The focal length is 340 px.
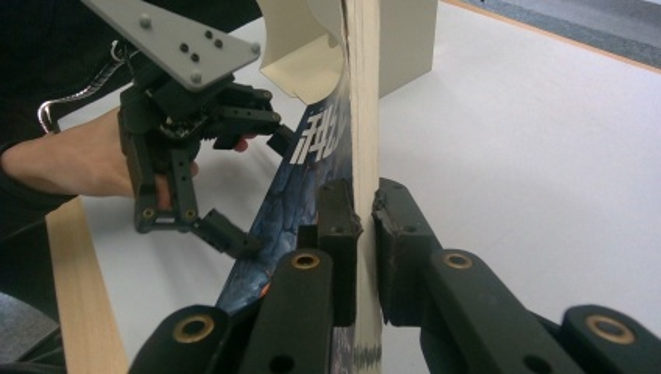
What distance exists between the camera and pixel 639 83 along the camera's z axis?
31.6 cm

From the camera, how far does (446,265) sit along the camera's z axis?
0.221ft

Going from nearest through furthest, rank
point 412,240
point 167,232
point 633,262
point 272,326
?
point 272,326 → point 412,240 → point 633,262 → point 167,232

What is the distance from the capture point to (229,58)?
0.201 meters

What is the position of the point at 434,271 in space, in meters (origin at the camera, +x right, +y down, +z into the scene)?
(0.020, 0.017, 0.066)

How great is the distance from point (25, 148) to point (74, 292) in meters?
0.121

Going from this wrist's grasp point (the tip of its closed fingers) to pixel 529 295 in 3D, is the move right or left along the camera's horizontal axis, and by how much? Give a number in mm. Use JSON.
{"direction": "right", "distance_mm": 122}

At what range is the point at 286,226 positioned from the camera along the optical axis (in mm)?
221

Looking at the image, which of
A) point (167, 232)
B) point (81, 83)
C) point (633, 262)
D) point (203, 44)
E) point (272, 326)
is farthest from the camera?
point (81, 83)

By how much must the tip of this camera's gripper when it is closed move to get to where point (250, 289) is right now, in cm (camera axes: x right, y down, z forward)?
(-5.7, 5.6, 9.4)

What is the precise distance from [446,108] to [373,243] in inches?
11.32

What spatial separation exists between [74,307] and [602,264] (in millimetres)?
393

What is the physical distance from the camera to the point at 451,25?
16.77 inches

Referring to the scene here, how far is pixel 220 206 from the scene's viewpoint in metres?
0.309

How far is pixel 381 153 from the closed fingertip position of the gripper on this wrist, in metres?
0.210

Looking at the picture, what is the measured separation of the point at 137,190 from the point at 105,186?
83 millimetres

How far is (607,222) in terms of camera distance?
9.50 inches

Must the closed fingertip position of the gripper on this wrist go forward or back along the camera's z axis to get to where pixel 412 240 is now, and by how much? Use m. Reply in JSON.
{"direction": "back", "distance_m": 0.039}

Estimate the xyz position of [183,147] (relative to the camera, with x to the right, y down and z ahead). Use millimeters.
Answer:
(-95, -26, 220)

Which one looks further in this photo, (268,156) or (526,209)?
(268,156)

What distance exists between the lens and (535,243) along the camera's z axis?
240 millimetres

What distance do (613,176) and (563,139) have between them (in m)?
0.048

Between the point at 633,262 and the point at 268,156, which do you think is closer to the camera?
the point at 633,262

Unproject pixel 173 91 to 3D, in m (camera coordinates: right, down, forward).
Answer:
(-0.091, -0.056, 0.197)

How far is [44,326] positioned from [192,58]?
1.350m

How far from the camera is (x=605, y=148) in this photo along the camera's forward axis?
27.9cm

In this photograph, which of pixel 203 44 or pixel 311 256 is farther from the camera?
pixel 203 44
